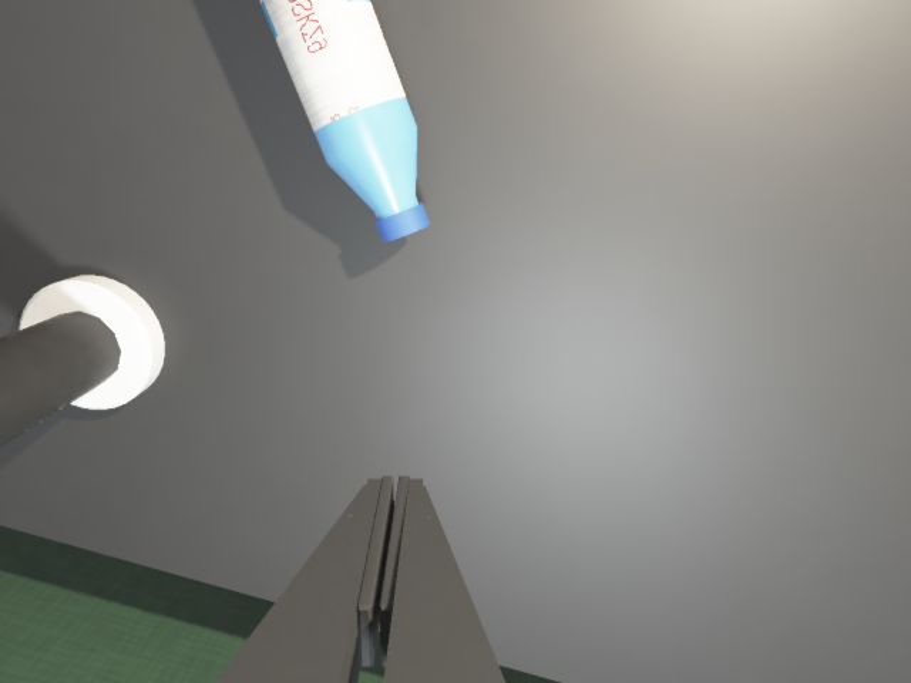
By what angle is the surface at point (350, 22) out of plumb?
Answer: 52°
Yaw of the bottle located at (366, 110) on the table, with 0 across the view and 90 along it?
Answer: 69°
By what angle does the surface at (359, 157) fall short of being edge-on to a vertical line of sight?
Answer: 65°
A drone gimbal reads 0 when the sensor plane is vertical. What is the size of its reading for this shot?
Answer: 72°
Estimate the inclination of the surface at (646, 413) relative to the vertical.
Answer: 90°
